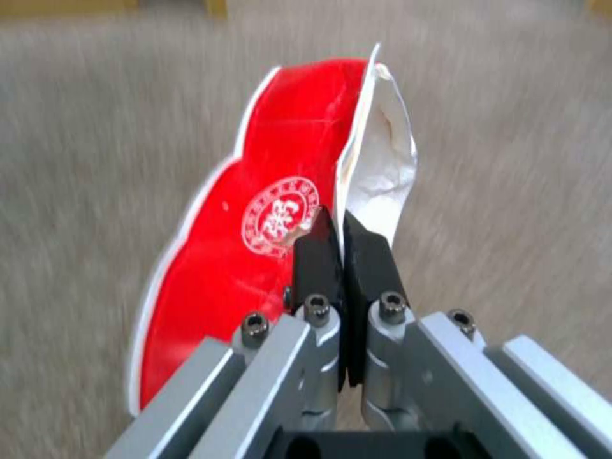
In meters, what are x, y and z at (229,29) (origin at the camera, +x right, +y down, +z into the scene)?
(-0.109, -0.203, 0.420)

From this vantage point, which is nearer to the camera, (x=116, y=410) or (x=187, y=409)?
(x=187, y=409)

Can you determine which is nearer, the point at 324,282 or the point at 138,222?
the point at 324,282

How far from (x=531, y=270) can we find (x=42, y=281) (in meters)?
0.303

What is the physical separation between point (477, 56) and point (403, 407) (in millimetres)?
433

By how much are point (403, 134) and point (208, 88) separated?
22.8cm

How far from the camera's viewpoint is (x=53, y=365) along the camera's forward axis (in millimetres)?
151

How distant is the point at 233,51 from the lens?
1.234ft

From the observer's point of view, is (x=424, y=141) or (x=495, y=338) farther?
(x=424, y=141)

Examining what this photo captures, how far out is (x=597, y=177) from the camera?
0.268 meters

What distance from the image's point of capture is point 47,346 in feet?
0.514

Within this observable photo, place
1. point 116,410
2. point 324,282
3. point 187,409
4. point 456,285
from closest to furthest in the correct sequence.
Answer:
point 187,409 < point 324,282 < point 116,410 < point 456,285

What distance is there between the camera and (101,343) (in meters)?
0.159

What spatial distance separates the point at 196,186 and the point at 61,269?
91 mm

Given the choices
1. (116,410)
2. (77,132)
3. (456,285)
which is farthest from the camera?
(77,132)

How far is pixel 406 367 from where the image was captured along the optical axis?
0.279ft

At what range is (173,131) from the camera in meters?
0.274

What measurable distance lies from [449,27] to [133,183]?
1.552ft

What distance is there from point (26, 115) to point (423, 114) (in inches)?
14.66

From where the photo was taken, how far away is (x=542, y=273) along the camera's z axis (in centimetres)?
20.2

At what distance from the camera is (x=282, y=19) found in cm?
45.1

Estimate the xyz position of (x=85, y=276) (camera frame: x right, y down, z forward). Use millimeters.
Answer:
(-132, 22, 182)

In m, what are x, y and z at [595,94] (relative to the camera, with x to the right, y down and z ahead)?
(0.336, -0.118, 0.365)
